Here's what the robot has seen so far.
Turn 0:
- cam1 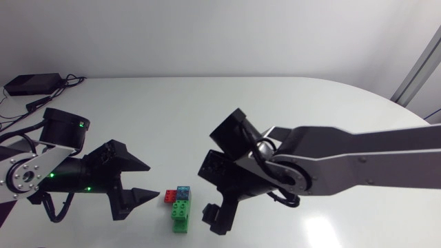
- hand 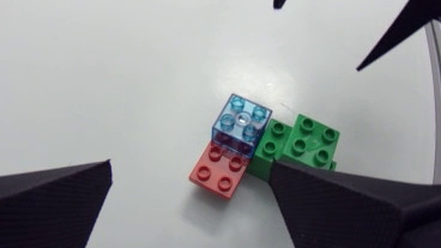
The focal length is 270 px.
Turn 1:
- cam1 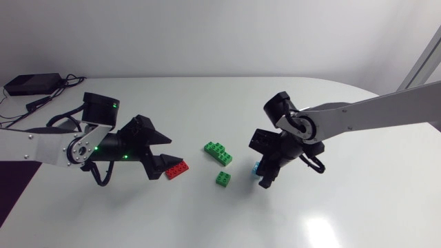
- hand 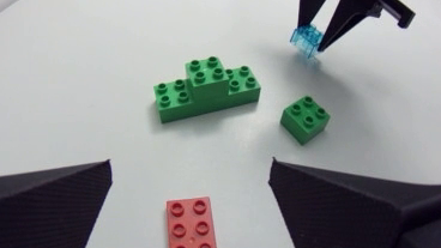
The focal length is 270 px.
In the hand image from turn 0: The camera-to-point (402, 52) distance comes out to 291 mm.
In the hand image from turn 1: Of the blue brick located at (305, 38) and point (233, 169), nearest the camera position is point (233, 169).
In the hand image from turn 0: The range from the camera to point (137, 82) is 249 mm.
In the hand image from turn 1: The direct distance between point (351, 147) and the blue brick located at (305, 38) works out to 128 mm.
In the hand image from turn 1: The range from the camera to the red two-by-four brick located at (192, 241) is 173 mm.
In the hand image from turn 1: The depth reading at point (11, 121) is 236 mm.
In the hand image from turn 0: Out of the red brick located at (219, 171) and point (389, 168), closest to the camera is the red brick located at (219, 171).
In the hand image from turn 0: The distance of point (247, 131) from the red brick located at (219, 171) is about 33 mm.
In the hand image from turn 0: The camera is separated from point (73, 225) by 75 mm.
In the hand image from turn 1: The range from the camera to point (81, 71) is 285 mm.
